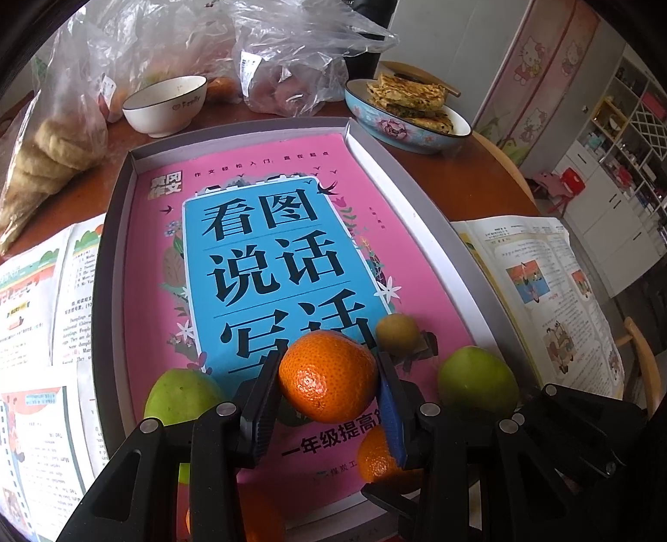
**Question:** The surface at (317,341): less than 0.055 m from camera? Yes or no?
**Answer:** no

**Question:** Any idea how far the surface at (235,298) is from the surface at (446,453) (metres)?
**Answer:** 0.133

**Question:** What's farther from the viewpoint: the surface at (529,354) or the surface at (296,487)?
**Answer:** surface at (529,354)

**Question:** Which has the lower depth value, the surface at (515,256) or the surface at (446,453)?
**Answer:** surface at (446,453)

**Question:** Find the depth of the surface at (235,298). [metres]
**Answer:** 0.149

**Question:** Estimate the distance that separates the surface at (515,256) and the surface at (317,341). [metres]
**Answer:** 0.251

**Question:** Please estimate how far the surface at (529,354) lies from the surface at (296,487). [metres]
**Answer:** 0.206

